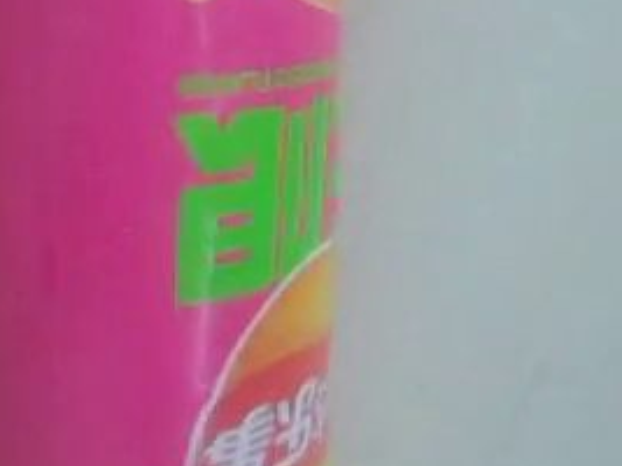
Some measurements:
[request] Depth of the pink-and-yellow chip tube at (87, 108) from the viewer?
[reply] 14.2 cm
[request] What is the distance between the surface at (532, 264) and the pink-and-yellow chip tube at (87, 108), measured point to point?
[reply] 10.8 cm
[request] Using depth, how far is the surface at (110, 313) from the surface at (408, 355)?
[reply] 8.9 cm
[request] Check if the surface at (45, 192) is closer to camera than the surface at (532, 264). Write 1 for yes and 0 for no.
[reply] 1
